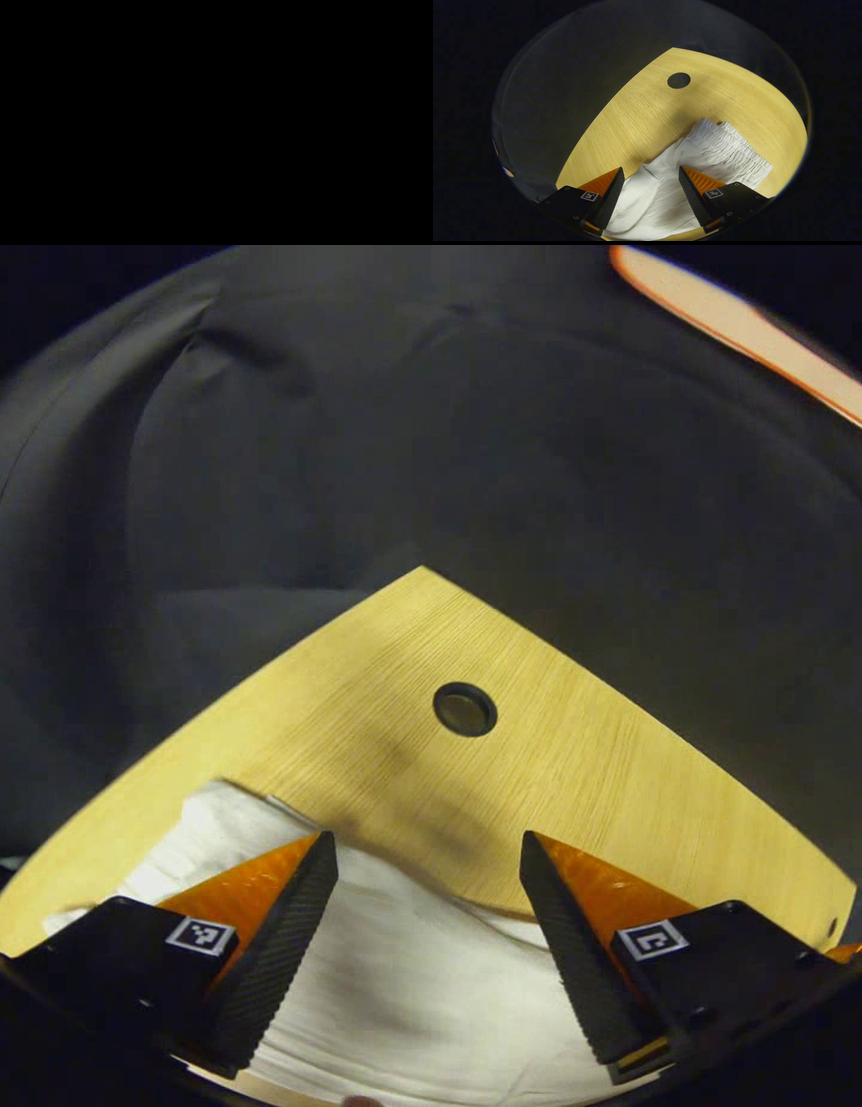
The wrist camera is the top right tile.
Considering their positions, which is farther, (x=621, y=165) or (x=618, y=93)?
(x=618, y=93)

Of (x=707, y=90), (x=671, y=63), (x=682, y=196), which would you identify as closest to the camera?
(x=682, y=196)

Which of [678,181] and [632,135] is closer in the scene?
[678,181]

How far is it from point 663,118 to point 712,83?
0.148 m

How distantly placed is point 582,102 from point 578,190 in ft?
0.866

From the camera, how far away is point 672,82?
0.251 m

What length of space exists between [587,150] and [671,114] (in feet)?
1.001

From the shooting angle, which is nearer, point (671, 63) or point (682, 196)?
point (682, 196)

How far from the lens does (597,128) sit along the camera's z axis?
1.072 feet

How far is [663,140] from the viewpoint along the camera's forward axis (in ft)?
0.684

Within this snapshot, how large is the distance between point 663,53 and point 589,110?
0.352 metres

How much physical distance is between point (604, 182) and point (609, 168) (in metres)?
0.174

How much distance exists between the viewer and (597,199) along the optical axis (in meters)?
0.058

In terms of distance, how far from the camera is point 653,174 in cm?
17.9

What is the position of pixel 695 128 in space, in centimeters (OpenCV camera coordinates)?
(8.5, 1.0, 18.1)

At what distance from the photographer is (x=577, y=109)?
0.829ft

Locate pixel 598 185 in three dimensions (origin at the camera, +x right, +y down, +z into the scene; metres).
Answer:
(-0.051, 0.073, 0.084)

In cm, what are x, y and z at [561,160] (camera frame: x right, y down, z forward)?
(-36.0, 17.5, 31.4)

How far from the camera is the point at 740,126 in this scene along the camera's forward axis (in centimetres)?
14.2

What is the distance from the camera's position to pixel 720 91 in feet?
0.599

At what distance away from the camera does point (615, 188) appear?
92 mm

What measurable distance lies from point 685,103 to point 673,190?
0.639 ft

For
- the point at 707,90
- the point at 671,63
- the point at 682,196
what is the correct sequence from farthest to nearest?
the point at 671,63, the point at 707,90, the point at 682,196
